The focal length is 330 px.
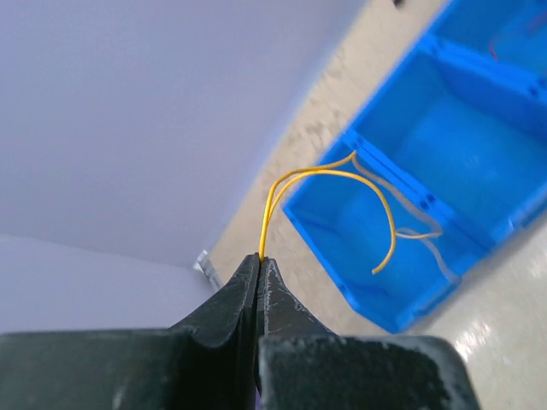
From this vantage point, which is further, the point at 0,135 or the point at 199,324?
the point at 0,135

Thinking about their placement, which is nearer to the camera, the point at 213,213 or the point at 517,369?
the point at 517,369

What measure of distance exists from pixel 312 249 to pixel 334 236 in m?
0.099

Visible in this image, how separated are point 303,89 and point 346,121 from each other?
16.1 cm

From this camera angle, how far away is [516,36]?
458 mm

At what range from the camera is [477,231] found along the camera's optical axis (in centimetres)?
36.0

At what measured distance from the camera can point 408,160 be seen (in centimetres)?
51.9

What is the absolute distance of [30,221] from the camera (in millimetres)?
613

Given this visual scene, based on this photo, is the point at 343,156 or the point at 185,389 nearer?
the point at 185,389

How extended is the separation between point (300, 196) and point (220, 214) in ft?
1.147

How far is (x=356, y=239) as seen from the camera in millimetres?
545

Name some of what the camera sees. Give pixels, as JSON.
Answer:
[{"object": "thin yellow wire", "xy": [342, 173]}]

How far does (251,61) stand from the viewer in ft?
2.179

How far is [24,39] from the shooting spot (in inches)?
19.13

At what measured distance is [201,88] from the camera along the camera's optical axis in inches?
25.37

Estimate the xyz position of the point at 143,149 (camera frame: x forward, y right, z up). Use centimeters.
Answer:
(64.8, -26.5, 11.5)

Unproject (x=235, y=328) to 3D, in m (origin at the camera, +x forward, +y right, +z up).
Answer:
(0.073, -0.010, -0.027)

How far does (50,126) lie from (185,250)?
0.392 m
